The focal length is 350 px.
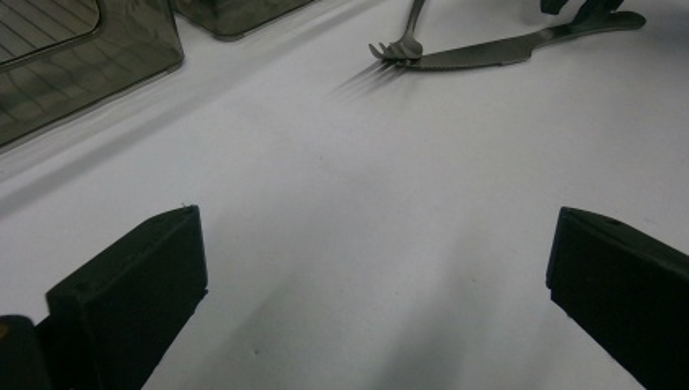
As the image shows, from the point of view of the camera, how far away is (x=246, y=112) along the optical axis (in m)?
0.17

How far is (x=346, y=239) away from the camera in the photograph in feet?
0.45

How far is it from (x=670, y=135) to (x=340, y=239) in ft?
0.67

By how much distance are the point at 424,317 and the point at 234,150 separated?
106mm

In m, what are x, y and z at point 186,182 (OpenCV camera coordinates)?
(-0.066, -0.005, 0.146)

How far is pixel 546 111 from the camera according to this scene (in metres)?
0.20

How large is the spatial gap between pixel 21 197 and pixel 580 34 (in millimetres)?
344

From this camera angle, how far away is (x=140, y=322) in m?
0.06

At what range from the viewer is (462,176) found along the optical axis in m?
0.17

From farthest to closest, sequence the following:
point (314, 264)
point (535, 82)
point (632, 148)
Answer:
point (535, 82)
point (632, 148)
point (314, 264)

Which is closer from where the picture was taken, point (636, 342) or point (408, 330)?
point (636, 342)

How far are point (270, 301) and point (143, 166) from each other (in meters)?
0.08

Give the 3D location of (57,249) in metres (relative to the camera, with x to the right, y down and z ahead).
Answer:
(-0.101, 0.019, 0.123)

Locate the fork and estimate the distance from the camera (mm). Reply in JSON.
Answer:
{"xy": [398, 51], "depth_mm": 217}

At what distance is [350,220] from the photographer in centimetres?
14.4

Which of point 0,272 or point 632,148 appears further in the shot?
point 632,148

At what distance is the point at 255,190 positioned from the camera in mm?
147

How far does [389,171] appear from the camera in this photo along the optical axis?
0.530 feet
